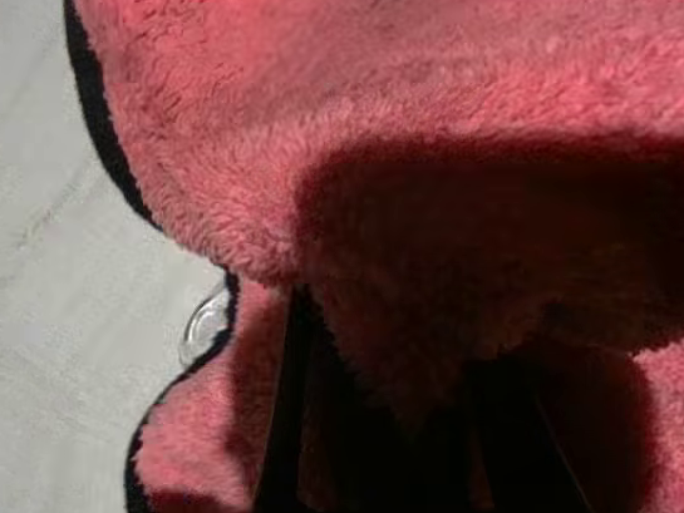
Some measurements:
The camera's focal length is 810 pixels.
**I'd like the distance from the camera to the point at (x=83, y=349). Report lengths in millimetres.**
179 millimetres

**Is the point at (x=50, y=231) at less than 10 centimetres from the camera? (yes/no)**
No

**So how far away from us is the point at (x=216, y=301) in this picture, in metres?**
0.174 metres

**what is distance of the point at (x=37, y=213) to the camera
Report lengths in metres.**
0.186 metres

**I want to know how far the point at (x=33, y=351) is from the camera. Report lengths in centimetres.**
18.2 centimetres

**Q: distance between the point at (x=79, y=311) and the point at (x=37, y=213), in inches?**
1.0 inches

